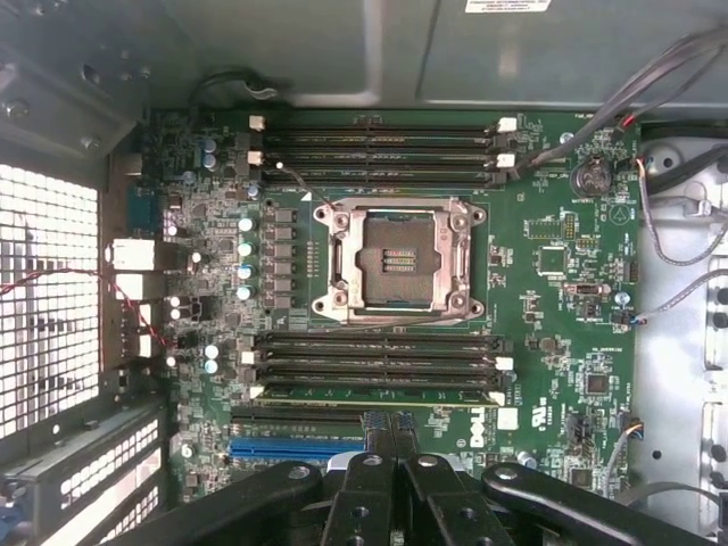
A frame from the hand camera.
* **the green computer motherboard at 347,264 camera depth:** 27.0 cm
